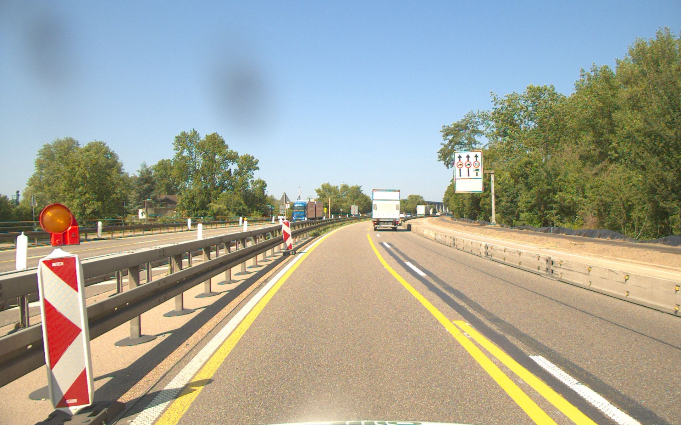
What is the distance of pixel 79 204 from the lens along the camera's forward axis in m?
52.6

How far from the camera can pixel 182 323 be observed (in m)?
8.08

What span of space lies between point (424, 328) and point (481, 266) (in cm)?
946

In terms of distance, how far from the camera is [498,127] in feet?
221

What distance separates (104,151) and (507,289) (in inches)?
1964

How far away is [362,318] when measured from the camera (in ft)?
26.9

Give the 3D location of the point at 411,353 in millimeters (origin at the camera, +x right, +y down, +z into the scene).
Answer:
(714, 1501, 6235)

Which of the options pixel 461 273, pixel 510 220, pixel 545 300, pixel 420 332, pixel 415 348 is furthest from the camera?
pixel 510 220

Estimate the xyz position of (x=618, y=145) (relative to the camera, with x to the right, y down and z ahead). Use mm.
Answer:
(33325, -7459, 70171)

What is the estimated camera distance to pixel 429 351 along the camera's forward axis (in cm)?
629

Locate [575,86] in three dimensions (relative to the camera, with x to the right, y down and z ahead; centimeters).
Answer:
(3083, -1571, 7704)

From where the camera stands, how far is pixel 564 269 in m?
13.2

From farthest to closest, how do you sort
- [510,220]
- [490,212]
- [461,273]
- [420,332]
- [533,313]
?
[490,212], [510,220], [461,273], [533,313], [420,332]

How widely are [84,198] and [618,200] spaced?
4429 cm

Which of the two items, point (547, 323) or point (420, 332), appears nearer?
point (420, 332)

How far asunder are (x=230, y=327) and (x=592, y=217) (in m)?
37.7

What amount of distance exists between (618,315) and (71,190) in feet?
179

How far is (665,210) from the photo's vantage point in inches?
1198

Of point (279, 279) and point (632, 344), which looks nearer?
point (632, 344)

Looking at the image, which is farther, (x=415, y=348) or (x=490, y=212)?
(x=490, y=212)

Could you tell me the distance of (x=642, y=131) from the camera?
2988 centimetres

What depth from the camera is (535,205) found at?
50121 mm

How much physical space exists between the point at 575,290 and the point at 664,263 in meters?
7.68
